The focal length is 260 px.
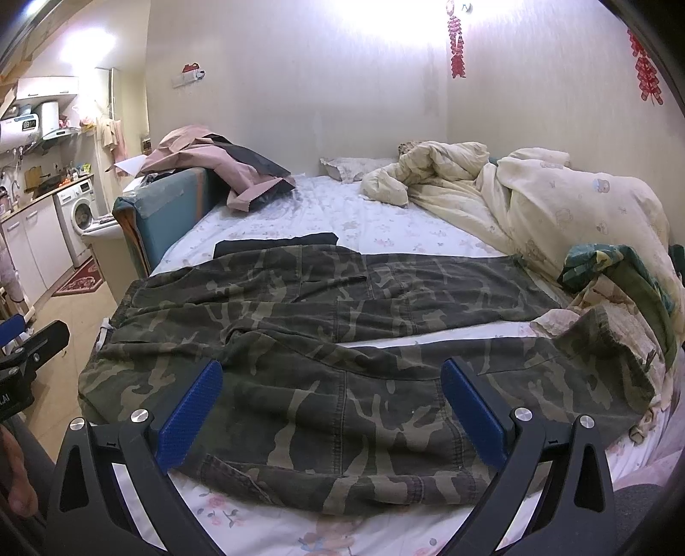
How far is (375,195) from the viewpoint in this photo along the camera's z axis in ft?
3.424

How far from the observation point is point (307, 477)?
0.199 meters

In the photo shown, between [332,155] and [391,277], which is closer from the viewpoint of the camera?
[391,277]

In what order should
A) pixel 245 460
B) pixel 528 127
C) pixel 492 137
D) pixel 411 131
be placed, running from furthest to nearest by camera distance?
pixel 411 131 > pixel 492 137 > pixel 528 127 > pixel 245 460

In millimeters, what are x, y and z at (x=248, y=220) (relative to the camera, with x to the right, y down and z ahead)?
(-298, -223, 870)

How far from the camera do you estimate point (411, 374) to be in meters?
0.333

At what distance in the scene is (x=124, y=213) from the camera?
454 mm

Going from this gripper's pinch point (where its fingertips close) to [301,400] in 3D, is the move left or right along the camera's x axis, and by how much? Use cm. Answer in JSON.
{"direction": "left", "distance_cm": 3.9}

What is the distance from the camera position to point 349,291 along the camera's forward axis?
512 millimetres

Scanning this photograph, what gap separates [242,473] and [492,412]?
9.15 inches

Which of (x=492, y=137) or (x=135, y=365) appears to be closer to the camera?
(x=135, y=365)

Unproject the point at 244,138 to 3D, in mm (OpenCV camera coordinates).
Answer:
(-573, -932, 1432)

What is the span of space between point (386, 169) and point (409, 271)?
681 mm

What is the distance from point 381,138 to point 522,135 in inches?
36.87

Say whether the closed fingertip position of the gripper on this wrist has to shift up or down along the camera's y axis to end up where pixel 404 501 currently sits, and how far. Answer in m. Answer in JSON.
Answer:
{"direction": "down", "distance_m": 0.160}

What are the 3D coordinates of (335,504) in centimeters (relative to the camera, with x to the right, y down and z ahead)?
(0.2, 19.7, 17.6)

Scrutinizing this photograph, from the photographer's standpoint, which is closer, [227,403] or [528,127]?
[227,403]

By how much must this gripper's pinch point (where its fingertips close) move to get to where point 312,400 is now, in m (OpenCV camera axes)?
(-0.026, 0.096, 0.155)

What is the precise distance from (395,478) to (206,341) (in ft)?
1.091

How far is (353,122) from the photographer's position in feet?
4.875

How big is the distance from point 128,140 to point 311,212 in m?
3.111

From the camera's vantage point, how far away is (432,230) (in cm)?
76.2

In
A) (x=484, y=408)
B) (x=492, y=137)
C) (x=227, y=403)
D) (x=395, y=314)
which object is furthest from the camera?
(x=492, y=137)

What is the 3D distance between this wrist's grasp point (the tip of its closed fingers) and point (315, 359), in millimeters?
230

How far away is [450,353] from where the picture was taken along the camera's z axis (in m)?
0.357

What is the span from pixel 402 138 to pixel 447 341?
1649 mm

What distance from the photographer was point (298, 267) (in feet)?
1.834
